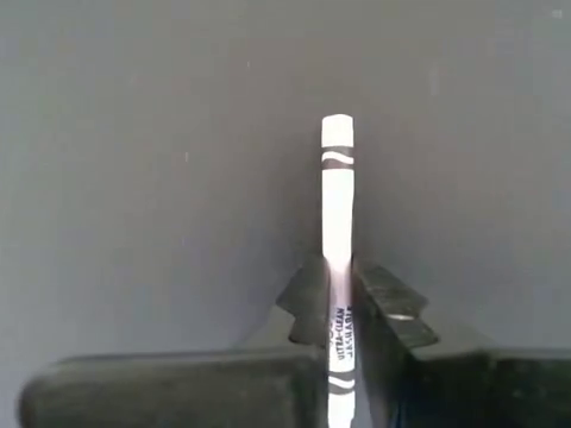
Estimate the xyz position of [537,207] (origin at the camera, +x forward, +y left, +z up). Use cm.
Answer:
(11.3, -7.7, 0.2)

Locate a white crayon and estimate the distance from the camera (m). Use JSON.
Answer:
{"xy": [337, 202], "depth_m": 0.105}

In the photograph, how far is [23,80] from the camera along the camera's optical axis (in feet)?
0.400

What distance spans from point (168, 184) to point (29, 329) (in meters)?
0.064

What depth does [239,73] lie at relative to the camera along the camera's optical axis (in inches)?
4.63

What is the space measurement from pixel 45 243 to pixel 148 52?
6.7 centimetres

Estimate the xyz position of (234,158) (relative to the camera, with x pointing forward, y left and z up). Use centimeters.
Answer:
(11.9, 1.5, 1.7)

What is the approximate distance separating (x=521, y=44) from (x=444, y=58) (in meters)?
0.024

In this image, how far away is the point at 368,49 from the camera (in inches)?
4.52

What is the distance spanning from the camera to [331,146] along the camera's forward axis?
10.7 cm

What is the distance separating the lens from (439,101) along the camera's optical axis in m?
0.114

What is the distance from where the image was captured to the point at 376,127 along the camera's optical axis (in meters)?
0.116

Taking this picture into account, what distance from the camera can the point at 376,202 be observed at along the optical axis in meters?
0.116

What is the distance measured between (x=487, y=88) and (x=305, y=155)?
58 millimetres

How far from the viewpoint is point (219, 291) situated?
121 mm
